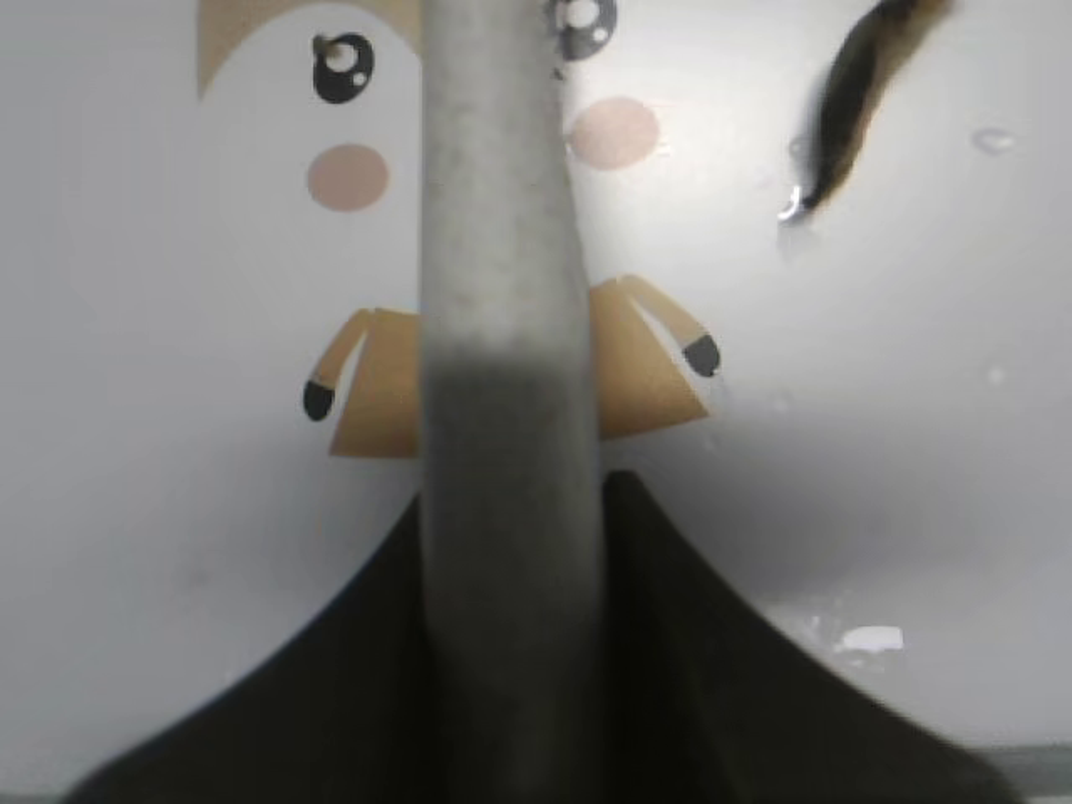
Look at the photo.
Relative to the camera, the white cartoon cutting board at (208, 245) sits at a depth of 138 mm.
